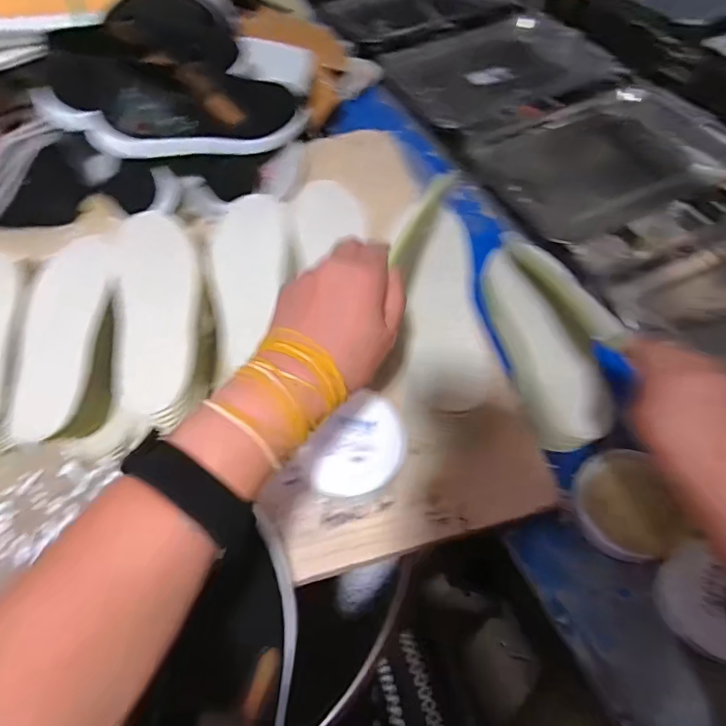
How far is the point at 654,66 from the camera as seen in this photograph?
959mm

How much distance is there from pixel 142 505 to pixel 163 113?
0.49 meters

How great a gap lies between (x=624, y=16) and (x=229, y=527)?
1221 millimetres

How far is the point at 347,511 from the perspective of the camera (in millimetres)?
470

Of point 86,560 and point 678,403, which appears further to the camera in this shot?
point 678,403

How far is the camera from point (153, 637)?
0.687 feet

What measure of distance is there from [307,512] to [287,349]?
0.836ft

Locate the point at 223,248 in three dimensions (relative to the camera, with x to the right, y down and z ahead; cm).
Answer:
(-16.1, -13.2, 55.9)

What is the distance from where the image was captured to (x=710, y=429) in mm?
313

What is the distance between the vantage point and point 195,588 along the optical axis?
22.6 centimetres

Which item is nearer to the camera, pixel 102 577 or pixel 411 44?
pixel 102 577

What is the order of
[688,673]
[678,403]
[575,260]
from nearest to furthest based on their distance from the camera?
[678,403]
[688,673]
[575,260]

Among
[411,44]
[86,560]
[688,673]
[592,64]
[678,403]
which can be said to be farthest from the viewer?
[411,44]

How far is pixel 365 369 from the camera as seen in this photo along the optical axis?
0.908 ft

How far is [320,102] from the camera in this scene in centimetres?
81.1

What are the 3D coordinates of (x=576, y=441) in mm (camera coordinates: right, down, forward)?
(216, 80, 494)

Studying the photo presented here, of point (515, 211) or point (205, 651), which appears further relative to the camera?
point (515, 211)

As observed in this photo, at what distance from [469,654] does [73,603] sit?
95.1 cm

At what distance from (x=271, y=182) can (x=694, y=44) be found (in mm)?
841

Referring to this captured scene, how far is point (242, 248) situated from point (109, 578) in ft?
1.38

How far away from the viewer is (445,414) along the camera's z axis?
0.45 metres

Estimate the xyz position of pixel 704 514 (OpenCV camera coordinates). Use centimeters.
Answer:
(22.7, 10.1, 32.4)
